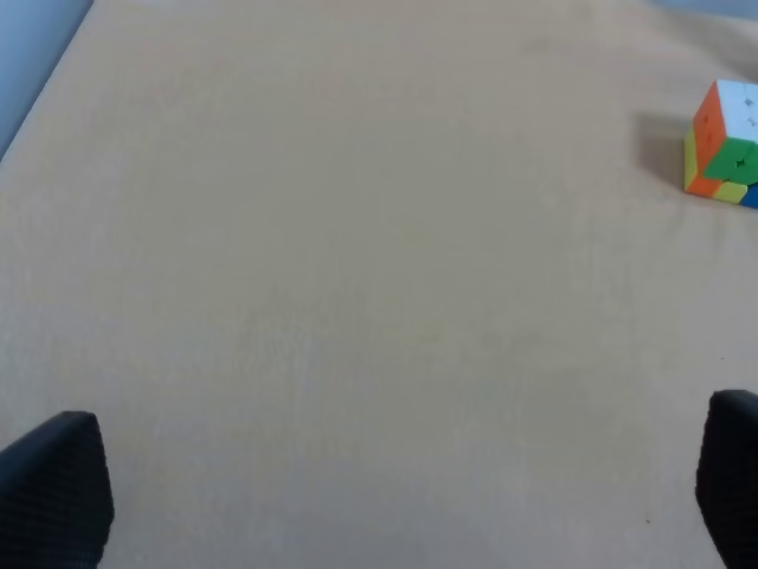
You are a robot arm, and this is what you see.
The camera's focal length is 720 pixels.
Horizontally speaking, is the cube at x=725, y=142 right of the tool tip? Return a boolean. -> true
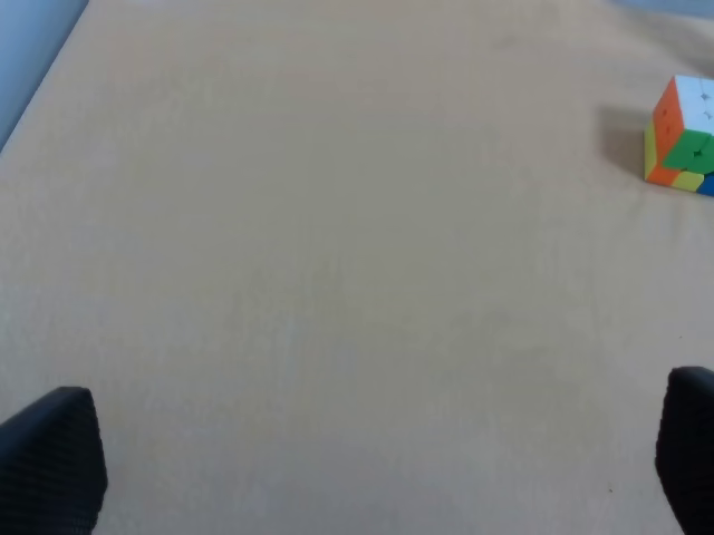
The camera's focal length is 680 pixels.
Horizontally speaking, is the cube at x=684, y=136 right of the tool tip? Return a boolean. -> true
